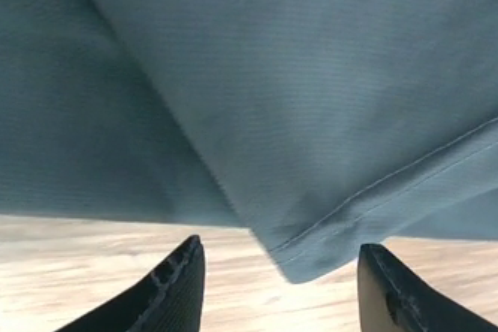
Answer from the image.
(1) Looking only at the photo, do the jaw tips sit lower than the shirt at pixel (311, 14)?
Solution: Yes.
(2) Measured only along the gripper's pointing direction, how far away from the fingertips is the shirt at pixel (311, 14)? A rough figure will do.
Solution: 3 centimeters forward.
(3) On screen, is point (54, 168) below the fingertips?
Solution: No.
